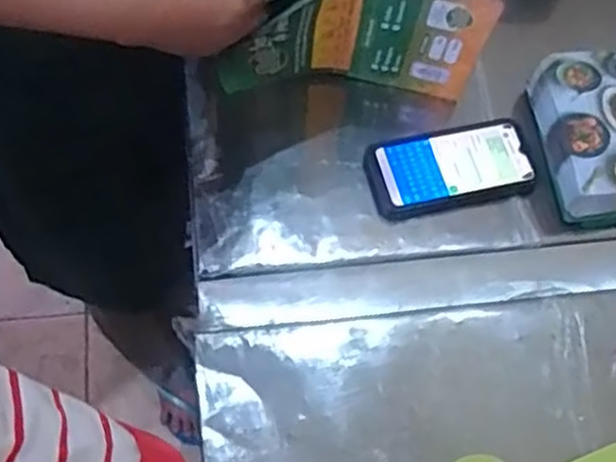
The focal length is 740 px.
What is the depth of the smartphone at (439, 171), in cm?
71.6
